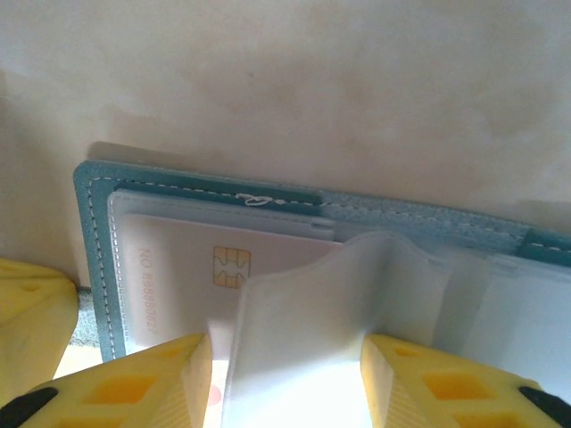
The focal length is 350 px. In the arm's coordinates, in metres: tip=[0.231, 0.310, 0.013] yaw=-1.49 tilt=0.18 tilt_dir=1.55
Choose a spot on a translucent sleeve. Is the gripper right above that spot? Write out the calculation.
Translucent sleeve: at (330, 312)
Where the gripper would land: (288, 350)
Gap right in the image ≈ 0.010 m
Gap up in the image ≈ 0.014 m
Image right, in the arm's axes = (cos(yaw), sin(yaw)) = (cos(-1.49), sin(-1.49)) = (0.081, -0.997)
Image up, in the arm's axes = (-sin(yaw), cos(yaw)) = (0.997, 0.081)
Move = gap right × image right + gap up × image up = 0.010 × (0.081, -0.997) + 0.014 × (0.997, 0.081) = (0.015, -0.009) m
New position = tip + move = (0.231, 0.310) + (0.015, -0.009) = (0.246, 0.301) m
Distance to move = √(0.015² + (-0.009)²) = 0.017 m
Lined up (within 0.02 m)? 0.017 < 0.02, so yes
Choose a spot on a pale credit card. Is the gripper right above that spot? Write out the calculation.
Pale credit card: at (169, 263)
Where the gripper would land: (288, 350)
Gap right in the image ≈ -0.031 m
Gap up in the image ≈ 0.023 m
Image right, in the arm's axes = (cos(yaw), sin(yaw)) = (cos(-1.49), sin(-1.49)) = (0.081, -0.997)
Image up, in the arm's axes = (-sin(yaw), cos(yaw)) = (0.997, 0.081)
Move = gap right × image right + gap up × image up = -0.031 × (0.081, -0.997) + 0.023 × (0.997, 0.081) = (0.020, 0.033) m
New position = tip + move = (0.231, 0.310) + (0.020, 0.033) = (0.251, 0.343) m
Distance to move = √(0.020² + 0.033²) = 0.039 m
Lined up (within 0.02 m)? 0.039 ≥ 0.02, so no
